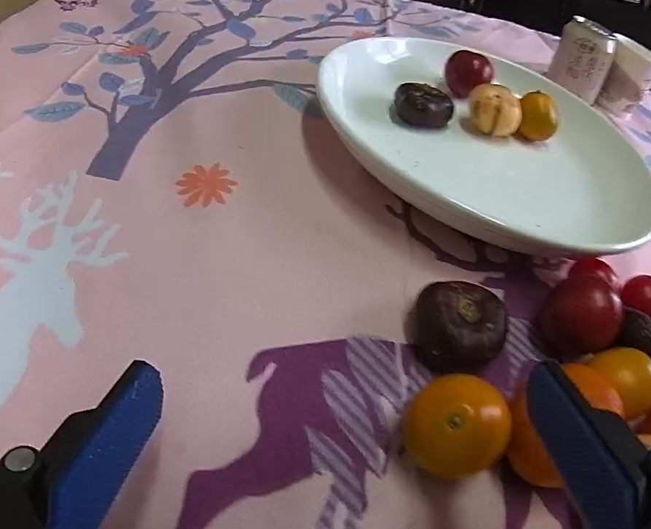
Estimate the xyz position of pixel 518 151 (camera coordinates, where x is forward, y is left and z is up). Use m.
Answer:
(0.299, -0.142, 0.082)

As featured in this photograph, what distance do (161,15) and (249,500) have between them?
436mm

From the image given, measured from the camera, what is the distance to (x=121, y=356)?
0.524 feet

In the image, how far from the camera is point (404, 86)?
0.29m

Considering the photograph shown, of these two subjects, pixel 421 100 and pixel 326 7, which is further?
pixel 326 7

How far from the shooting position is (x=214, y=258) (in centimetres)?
19.9

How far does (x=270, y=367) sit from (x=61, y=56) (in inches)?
13.25

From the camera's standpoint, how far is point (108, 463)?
0.08 metres

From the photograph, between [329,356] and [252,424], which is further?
[329,356]

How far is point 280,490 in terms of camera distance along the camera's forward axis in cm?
13.8

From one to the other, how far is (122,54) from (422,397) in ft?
1.17

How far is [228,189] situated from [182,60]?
168mm

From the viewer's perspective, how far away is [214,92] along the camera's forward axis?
0.959 ft

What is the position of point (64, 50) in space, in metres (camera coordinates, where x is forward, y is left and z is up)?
(0.320, 0.239, 0.189)

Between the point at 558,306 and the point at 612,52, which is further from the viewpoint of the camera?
the point at 612,52

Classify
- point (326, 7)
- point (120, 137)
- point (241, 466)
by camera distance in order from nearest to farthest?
point (241, 466) → point (120, 137) → point (326, 7)

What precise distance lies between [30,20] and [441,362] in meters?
0.53

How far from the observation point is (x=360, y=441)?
0.15m

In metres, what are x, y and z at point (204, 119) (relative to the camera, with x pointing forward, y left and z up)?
(0.269, 0.078, 0.092)

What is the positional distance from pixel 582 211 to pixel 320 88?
188mm

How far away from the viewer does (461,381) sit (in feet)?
0.45

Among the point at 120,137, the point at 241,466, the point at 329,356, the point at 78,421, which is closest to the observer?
the point at 78,421

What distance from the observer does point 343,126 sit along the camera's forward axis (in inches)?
8.70
